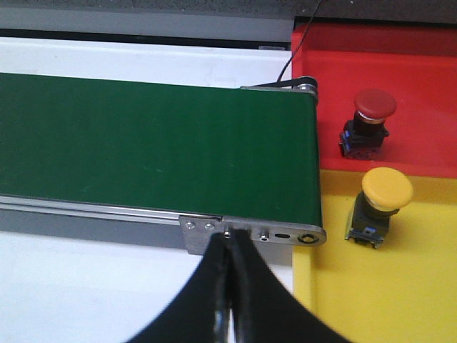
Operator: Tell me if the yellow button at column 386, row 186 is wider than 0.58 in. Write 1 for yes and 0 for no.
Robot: 1
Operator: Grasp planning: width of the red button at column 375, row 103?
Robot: 1.4 in
